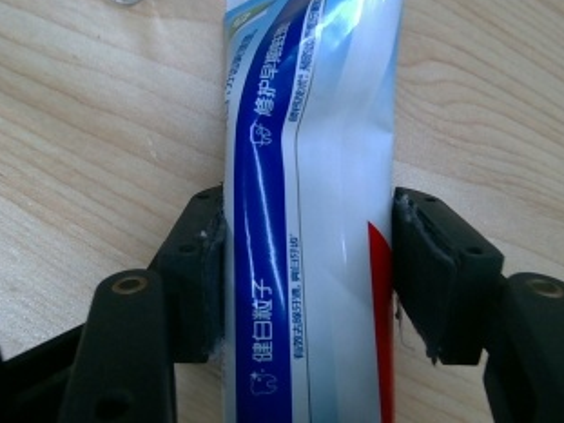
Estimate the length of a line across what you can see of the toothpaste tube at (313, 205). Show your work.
Real span ≈ 3.6 cm
Endpoints: (225, 205), (388, 205)
Apparent span = 388 − 225 = 163 px
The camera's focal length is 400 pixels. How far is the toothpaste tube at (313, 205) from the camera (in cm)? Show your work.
Distance from the camera = focal length × real span / apparent span = 400 × 3.6 / 163 = 8.8 cm
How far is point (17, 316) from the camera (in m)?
0.099
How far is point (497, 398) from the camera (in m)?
0.065
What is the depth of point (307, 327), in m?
0.077
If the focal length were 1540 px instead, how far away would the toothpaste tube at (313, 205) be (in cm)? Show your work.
Distance from the camera = focal length × real span / apparent span = 1540 × 3.6 / 163 = 34.0 cm
